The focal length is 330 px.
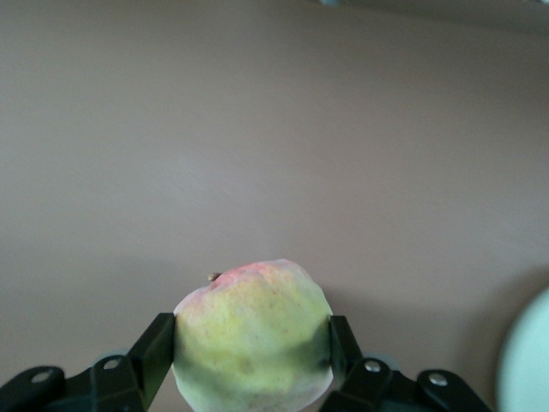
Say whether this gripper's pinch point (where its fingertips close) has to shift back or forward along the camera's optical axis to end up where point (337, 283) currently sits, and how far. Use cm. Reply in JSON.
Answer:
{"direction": "forward", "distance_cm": 13.8}

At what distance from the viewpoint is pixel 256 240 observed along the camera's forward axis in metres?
0.309

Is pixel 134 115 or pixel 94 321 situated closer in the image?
pixel 94 321

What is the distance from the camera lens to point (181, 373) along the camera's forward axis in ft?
0.457

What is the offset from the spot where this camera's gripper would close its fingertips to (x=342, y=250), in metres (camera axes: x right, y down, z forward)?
(0.072, -0.020, 0.142)

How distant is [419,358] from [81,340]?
0.303m

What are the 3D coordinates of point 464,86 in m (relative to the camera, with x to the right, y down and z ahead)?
(0.188, -0.121, 0.328)

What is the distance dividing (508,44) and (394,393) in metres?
0.378

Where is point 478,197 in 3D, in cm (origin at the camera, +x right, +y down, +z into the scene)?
(19.0, -0.9, 31.1)

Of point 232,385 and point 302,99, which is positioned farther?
point 302,99

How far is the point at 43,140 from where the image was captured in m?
0.325

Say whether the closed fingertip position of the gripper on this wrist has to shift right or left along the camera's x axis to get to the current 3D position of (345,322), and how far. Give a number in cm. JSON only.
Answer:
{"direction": "right", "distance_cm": 4.1}

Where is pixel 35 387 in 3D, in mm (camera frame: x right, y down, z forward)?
(-72, 54, 98)

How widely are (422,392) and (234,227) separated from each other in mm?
231

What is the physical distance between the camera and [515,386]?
27.5cm

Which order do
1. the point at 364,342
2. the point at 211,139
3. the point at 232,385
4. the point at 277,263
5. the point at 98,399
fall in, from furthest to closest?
the point at 211,139 > the point at 364,342 > the point at 277,263 > the point at 232,385 > the point at 98,399

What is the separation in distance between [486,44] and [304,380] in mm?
371

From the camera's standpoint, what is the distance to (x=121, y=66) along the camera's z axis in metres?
0.336

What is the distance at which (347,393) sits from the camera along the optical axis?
0.094 meters

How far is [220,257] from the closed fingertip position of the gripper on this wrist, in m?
0.149

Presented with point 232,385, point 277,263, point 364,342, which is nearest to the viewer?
point 232,385

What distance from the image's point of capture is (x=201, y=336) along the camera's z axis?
0.136m

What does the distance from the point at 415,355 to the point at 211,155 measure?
0.261m

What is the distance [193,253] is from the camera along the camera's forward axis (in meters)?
0.308

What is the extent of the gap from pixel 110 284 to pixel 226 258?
0.109m

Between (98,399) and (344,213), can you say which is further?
(344,213)

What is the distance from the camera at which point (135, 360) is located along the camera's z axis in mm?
116
